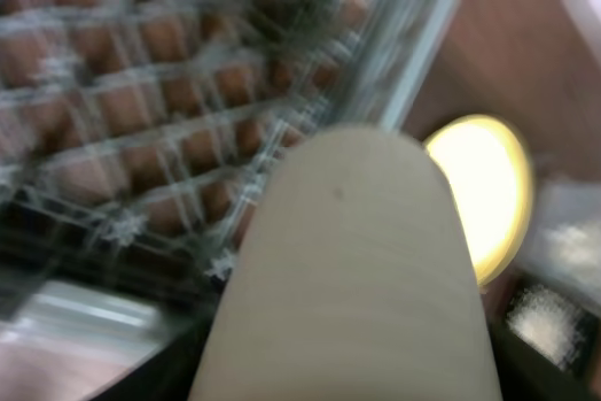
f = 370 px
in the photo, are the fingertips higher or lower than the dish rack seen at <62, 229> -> lower
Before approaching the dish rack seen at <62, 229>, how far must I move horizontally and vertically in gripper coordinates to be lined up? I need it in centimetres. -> left 17.8 centimetres, down 4.3 centimetres
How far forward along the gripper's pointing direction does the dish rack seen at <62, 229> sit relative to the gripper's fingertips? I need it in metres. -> 0.134 metres
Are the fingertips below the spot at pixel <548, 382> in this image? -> no
